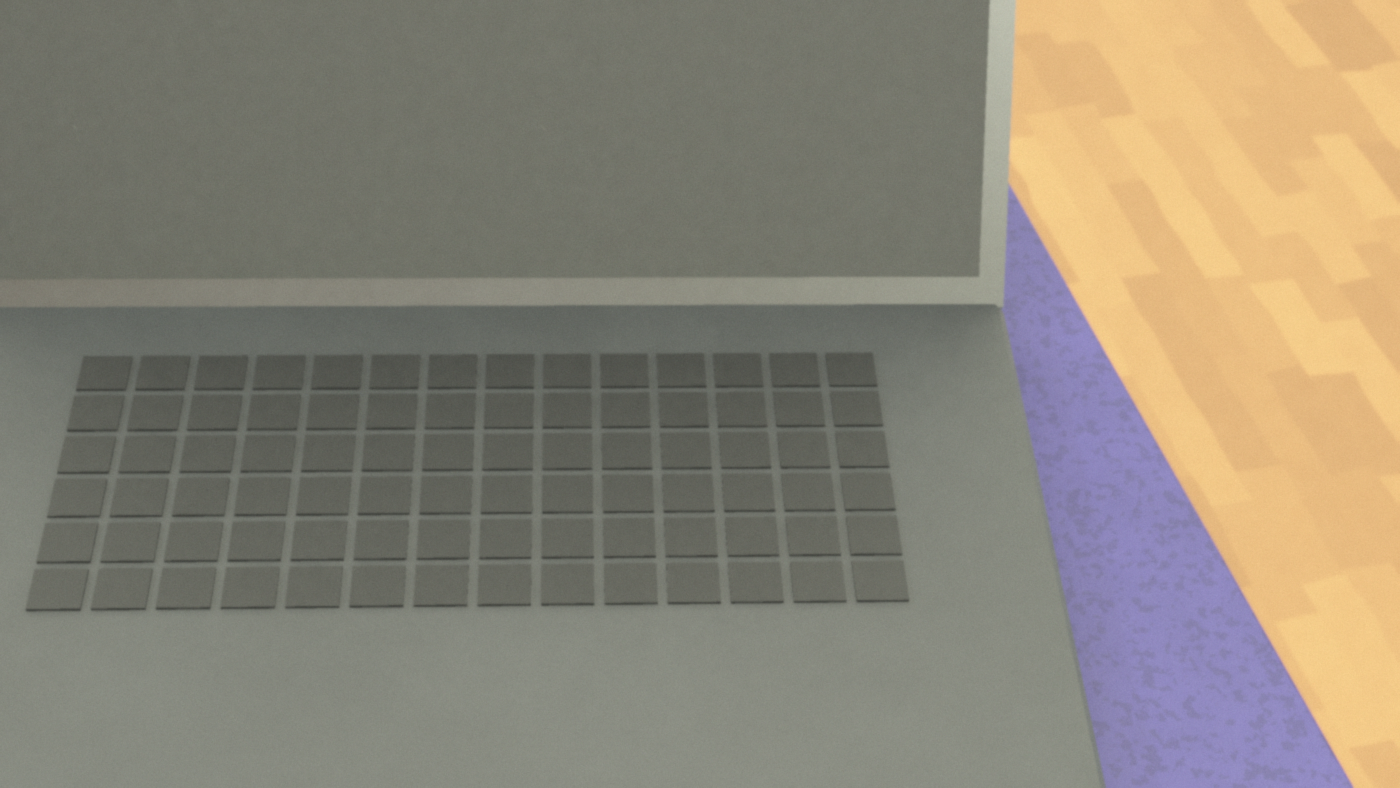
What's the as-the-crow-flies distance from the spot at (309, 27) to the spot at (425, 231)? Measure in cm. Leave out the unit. 7.8
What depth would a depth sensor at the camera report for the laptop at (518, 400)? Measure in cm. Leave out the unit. 73.8
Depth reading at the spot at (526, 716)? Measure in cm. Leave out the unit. 64.4
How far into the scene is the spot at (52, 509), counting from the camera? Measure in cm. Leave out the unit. 69.6
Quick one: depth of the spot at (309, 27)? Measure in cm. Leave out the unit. 74.7
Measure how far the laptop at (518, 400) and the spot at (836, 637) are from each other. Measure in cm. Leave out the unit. 14.0
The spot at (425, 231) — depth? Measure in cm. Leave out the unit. 76.6
